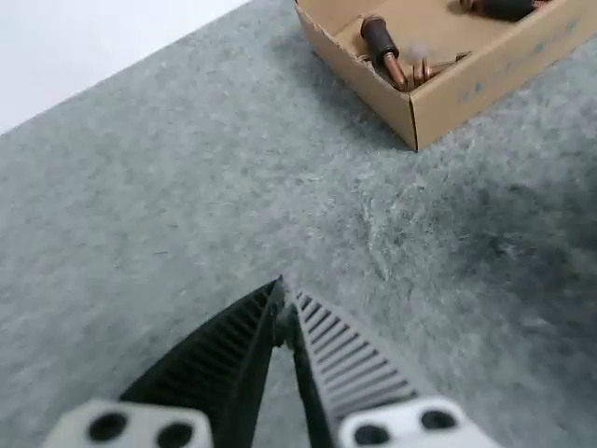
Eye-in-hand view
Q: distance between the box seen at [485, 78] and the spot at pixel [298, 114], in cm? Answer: 13.1 centimetres
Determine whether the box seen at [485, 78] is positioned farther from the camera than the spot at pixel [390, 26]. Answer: no
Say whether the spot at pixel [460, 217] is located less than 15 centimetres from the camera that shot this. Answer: no
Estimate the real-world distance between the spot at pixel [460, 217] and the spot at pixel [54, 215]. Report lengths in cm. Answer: 31.8 centimetres
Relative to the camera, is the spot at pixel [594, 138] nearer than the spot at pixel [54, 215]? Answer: yes
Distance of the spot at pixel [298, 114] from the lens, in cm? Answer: 32.0 centimetres
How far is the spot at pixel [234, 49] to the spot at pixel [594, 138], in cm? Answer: 28.7 centimetres
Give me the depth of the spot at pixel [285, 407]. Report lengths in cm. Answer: 22.3 centimetres
